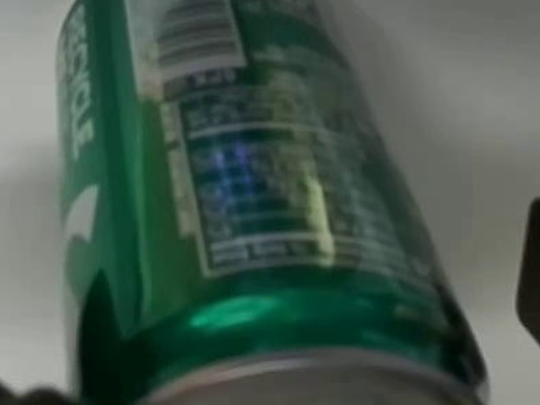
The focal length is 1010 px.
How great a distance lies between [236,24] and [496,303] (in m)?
0.13

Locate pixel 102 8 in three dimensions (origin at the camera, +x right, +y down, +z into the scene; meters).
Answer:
(-0.030, -0.035, 0.176)

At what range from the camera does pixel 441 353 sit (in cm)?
13.3

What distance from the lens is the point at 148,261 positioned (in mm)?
135

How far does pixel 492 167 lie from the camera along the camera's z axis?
9.50 inches

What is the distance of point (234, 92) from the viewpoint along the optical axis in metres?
0.15

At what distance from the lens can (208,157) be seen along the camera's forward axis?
0.14 meters

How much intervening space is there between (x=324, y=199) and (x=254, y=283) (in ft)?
0.06

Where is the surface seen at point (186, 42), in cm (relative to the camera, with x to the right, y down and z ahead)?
(-1.3, -2.6, 16.1)

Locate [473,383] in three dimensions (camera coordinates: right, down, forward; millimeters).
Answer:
(24, 22, 136)

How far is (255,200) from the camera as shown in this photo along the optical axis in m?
0.14

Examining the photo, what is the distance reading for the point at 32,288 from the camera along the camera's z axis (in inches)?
9.41

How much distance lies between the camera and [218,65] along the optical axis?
0.16 m

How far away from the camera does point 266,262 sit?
12.9 cm
